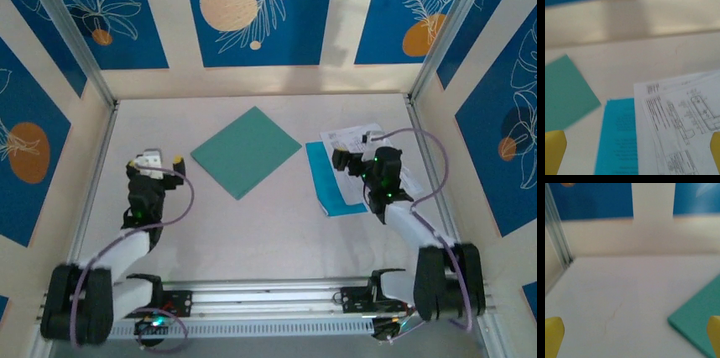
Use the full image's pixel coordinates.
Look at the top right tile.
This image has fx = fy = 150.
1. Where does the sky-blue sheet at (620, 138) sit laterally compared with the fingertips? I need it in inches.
Just about 1.2 inches left.
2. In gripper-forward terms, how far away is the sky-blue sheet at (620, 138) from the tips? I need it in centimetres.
About 12.2 centimetres, forward only.
